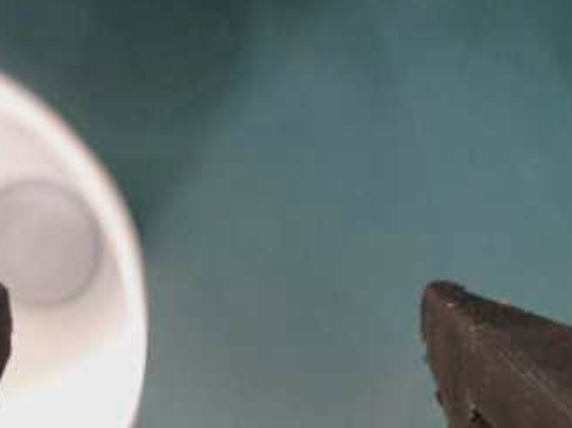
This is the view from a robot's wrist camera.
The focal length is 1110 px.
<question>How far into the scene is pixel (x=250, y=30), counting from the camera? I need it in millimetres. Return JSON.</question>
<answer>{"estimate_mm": 231}</answer>
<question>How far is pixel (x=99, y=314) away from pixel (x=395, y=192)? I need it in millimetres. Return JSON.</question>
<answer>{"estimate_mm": 68}</answer>
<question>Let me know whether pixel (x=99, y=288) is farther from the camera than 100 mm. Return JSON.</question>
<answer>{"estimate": true}</answer>
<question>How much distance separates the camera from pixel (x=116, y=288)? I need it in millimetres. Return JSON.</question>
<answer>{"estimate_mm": 234}</answer>
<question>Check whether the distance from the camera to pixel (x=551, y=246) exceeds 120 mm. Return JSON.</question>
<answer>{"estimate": true}</answer>
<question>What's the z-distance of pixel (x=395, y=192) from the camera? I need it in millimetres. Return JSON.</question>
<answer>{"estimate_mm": 232}</answer>
